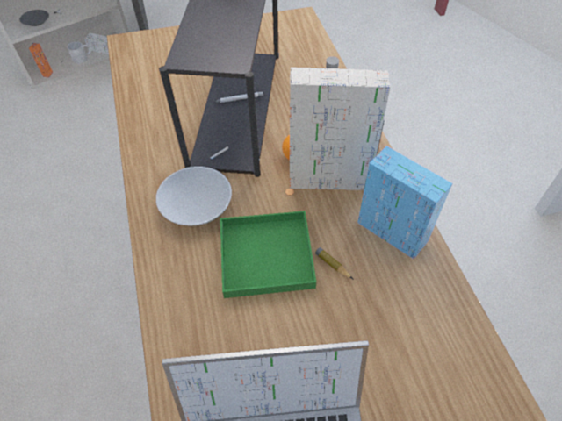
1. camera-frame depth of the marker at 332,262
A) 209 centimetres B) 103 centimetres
B
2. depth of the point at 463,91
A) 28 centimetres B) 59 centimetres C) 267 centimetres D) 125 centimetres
C
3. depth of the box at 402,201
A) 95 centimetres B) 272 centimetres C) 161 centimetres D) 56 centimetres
A
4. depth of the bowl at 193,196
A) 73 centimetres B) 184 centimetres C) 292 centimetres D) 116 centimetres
D
